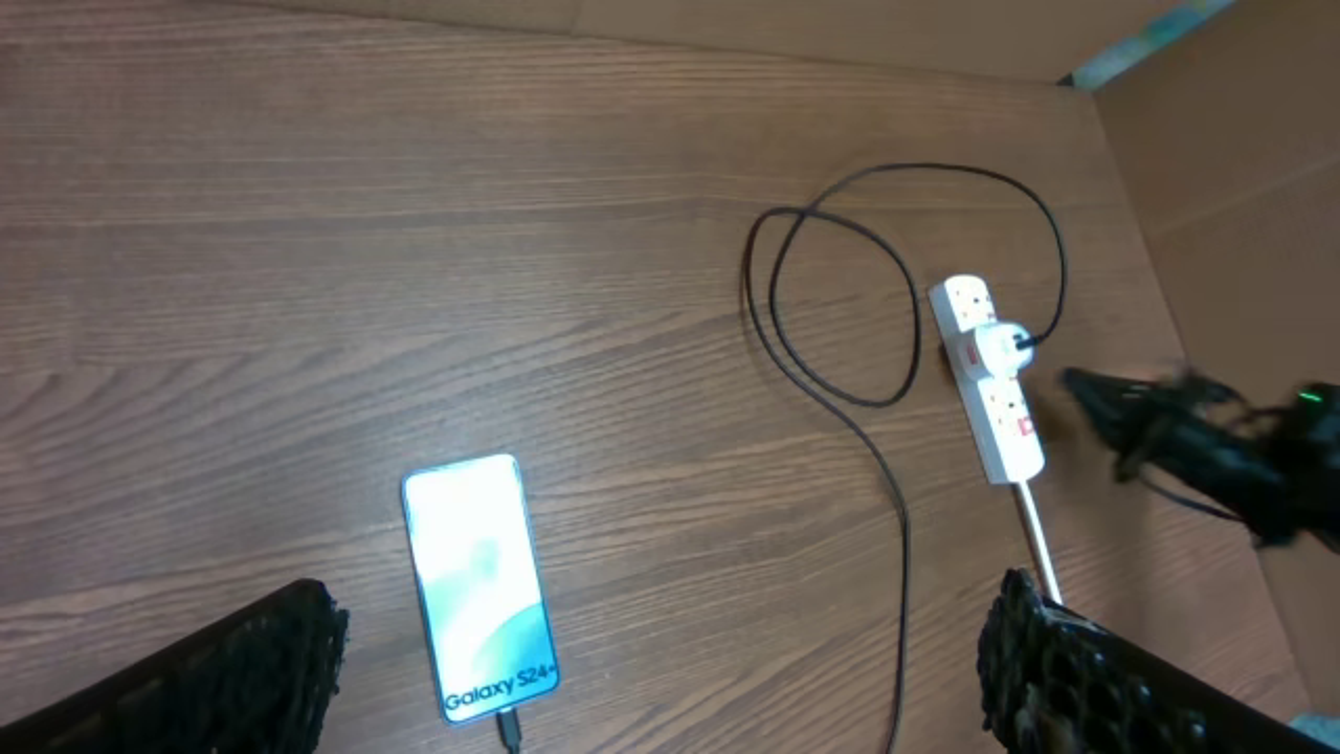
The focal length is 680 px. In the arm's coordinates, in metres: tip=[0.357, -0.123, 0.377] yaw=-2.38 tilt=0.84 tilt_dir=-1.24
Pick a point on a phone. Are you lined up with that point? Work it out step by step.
Phone: at (472, 545)
Going straight down, the gripper lands at: (409, 586)
Error right in the image ≈ 0.035 m
Error up in the image ≈ 0.027 m
Image right, in the arm's axes = (cos(yaw), sin(yaw)) = (cos(-2.38), sin(-2.38)) = (-0.724, -0.690)
Image up, in the arm's axes = (-sin(yaw), cos(yaw)) = (0.690, -0.724)
Move = error right · image right + error up · image up = 0.035 · (-0.724, -0.690) + 0.027 · (0.690, -0.724) = (-0.007, -0.044) m
Goal = tip + move = (0.357, -0.123) + (-0.007, -0.044) = (0.350, -0.167) m
Length of the move = √((-0.007)² + (-0.044)²) = 0.045 m
Lined up (within 0.02 m)? 0.045 ≥ 0.02, so no
